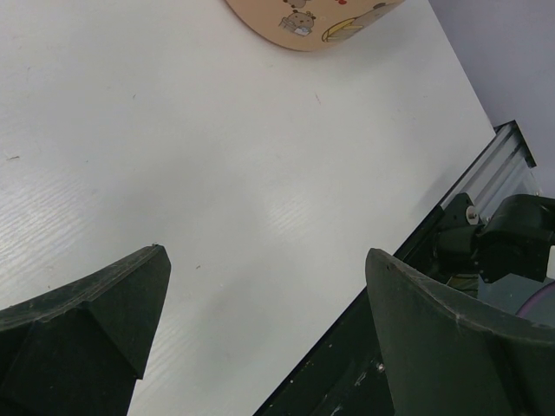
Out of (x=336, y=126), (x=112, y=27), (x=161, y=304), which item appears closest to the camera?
(x=161, y=304)

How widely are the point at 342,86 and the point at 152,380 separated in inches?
15.03

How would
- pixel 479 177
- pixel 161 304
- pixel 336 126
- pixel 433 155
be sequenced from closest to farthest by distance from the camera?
pixel 161 304 → pixel 336 126 → pixel 433 155 → pixel 479 177

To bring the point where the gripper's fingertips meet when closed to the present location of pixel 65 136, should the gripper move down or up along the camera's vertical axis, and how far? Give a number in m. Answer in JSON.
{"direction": "up", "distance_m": 0.077}

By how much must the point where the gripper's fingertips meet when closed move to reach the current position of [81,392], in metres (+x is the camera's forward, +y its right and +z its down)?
(-0.064, -0.040, 0.024)

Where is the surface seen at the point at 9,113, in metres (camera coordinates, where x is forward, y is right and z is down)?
(0.288, -0.207, -0.072)

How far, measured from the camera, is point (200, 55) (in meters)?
0.376

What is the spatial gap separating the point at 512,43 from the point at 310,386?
600 millimetres

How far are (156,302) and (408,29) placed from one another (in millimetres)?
558

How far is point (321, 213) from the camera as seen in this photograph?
0.424 m

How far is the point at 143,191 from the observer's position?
1.085 feet

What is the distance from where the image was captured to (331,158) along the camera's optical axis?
0.443 metres

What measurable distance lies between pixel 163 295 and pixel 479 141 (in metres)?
0.605

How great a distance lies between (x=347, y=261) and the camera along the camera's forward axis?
1.421 ft

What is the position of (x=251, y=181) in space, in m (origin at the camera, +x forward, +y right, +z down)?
(0.385, -0.026, -0.027)

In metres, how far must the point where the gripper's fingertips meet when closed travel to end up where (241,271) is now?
0.224

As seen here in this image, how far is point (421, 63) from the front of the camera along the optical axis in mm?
554

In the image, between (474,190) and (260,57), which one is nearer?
(260,57)

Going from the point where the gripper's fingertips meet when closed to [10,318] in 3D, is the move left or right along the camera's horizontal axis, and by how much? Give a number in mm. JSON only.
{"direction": "left", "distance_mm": 51}

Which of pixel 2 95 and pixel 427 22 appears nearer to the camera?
pixel 2 95

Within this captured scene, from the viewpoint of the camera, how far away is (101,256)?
0.307 m

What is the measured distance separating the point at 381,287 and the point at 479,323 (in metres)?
0.050

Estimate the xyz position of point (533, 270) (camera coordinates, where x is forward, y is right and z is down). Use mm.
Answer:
(398, 274, 67)

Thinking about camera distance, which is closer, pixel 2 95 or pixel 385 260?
pixel 385 260

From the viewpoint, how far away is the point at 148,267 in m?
0.126

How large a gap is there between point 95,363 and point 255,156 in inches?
12.38

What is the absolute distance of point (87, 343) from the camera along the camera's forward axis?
3.46 inches
